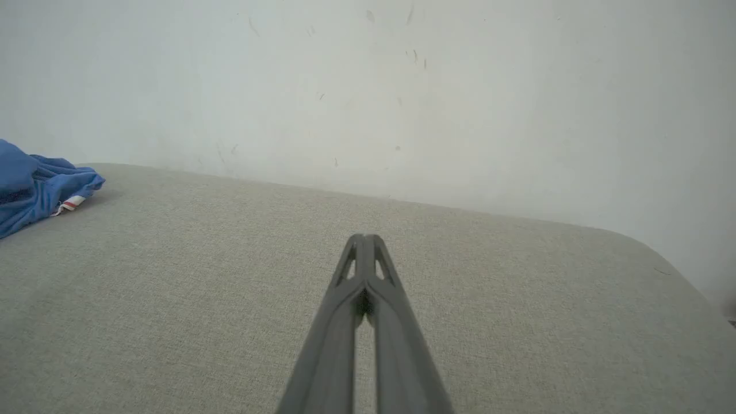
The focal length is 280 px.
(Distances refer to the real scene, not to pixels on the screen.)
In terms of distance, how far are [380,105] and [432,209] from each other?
0.218 m

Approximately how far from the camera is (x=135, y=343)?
22.5cm

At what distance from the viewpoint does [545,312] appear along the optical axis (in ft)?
0.909

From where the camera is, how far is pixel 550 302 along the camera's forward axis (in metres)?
0.287

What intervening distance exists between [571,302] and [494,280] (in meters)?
0.077

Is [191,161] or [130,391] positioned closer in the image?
[130,391]

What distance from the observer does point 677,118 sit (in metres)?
0.438

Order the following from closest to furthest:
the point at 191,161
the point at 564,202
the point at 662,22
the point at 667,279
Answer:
the point at 667,279
the point at 662,22
the point at 564,202
the point at 191,161

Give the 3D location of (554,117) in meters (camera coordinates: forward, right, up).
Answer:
(0.472, 0.316, 0.189)

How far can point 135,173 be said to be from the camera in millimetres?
487

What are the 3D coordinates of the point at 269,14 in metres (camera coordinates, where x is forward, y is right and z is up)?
(0.452, -0.161, 0.351)

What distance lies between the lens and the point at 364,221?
0.395m

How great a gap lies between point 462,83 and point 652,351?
431 mm

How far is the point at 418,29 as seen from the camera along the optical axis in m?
0.433

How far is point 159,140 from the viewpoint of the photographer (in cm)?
62.8

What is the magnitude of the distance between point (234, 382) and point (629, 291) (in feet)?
1.320

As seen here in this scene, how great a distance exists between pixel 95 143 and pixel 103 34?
274mm

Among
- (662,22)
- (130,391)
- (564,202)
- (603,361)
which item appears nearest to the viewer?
(130,391)

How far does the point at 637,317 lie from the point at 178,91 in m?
0.797

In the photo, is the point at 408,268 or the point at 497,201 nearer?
the point at 408,268

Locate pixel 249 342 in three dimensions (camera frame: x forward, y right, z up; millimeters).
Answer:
(232, -99, -94)

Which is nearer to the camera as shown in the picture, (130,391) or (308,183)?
(130,391)

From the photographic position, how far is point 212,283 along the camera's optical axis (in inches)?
10.94
